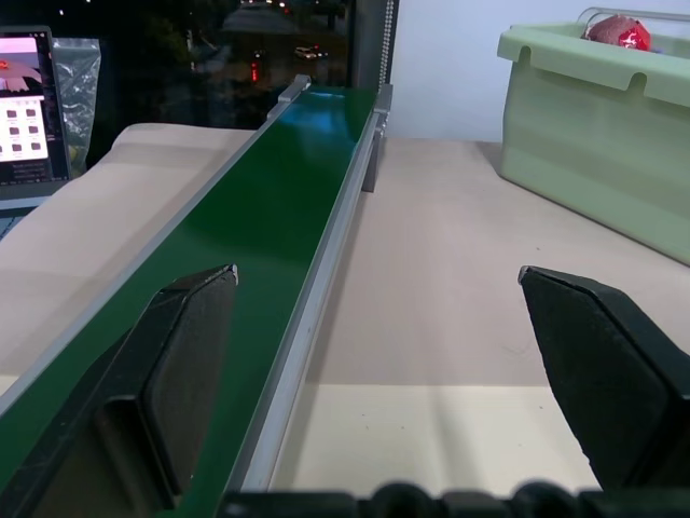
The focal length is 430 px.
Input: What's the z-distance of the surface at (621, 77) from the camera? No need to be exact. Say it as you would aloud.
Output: Thirty-one centimetres.
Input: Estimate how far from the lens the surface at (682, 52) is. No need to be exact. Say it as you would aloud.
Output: Thirty-eight centimetres.
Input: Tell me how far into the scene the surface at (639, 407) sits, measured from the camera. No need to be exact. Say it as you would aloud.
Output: Seven centimetres.
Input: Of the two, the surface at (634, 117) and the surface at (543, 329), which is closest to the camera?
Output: The surface at (543, 329).
